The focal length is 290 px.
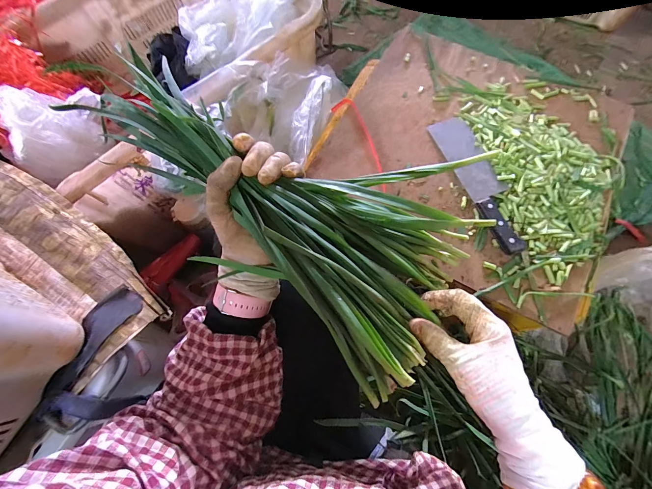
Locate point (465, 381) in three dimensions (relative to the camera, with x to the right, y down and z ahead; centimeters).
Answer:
(11.8, 11.6, 24.6)

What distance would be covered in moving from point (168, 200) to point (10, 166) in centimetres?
23.2

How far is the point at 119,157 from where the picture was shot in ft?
1.54

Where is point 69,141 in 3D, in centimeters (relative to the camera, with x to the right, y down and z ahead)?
(-45.2, -18.1, 51.3)

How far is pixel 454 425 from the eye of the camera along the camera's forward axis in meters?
0.44

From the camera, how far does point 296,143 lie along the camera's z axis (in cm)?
52.6

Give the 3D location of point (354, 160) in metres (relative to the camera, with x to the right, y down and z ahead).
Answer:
(0.052, -0.154, 0.536)

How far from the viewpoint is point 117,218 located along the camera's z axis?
1.843 feet

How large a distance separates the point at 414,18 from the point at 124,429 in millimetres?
1355

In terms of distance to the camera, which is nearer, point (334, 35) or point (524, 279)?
point (524, 279)

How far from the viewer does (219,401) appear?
0.27 meters

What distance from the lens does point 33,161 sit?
1.565 feet

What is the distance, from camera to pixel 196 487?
243 millimetres

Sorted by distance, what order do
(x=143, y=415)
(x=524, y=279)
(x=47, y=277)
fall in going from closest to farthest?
(x=143, y=415) → (x=47, y=277) → (x=524, y=279)

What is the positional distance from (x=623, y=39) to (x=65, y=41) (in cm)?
166.9

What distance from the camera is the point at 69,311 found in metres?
0.37

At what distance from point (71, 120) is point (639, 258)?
1.03 metres

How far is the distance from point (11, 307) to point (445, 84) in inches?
28.82

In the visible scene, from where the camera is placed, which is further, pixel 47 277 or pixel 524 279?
pixel 524 279

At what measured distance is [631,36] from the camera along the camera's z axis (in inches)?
40.30

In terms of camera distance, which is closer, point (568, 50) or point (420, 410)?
point (420, 410)

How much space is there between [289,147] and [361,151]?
132 mm

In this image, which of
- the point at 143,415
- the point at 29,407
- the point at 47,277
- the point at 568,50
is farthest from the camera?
the point at 568,50
